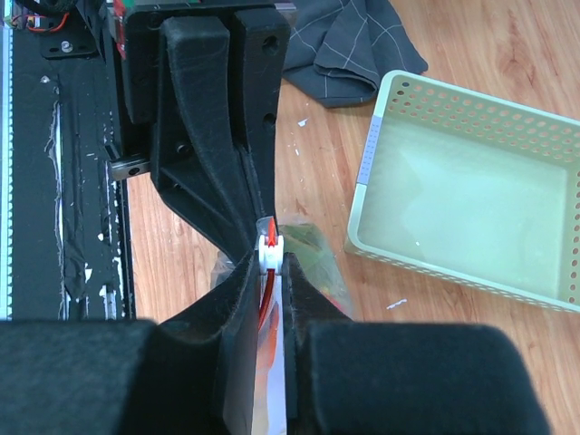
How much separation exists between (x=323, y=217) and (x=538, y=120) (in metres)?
0.270

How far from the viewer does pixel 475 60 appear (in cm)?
50.4

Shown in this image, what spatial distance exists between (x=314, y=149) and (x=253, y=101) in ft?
1.021

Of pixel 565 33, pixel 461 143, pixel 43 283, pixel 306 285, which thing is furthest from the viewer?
pixel 565 33

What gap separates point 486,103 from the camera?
15.63 inches

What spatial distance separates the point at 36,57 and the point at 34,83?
0.039 meters

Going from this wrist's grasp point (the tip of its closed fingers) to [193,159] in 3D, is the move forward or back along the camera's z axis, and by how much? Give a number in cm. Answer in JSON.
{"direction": "forward", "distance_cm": 2.8}

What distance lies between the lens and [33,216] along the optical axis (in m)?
0.404

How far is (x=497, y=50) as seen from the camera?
512 mm

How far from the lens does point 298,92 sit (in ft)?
1.544

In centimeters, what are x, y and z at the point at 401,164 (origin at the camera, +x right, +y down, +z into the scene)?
(14.6, -6.5, 45.3)

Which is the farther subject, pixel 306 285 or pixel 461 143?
pixel 461 143

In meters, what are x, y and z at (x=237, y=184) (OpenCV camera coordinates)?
(-0.022, -0.014, 0.156)

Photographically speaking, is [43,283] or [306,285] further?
[43,283]

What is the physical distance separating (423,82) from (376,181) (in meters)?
0.126

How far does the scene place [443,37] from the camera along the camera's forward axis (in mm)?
510

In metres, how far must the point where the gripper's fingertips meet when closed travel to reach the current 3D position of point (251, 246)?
0.019

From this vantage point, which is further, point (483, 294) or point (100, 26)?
point (483, 294)

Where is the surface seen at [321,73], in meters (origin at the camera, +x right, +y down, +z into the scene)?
(0.043, -0.180, 0.447)

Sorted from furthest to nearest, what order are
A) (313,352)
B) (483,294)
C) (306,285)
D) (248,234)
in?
(483,294) → (248,234) → (306,285) → (313,352)

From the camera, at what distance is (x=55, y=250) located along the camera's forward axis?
397mm

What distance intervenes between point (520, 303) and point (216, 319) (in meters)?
0.462

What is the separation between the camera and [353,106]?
18.56 inches

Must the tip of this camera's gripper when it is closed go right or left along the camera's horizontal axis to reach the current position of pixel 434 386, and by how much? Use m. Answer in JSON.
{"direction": "right", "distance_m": 0.019}

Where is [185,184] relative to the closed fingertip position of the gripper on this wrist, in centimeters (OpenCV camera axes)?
(-4.4, -3.5, 2.4)

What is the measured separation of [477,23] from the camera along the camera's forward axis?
521 mm

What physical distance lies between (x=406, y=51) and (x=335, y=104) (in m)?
0.131
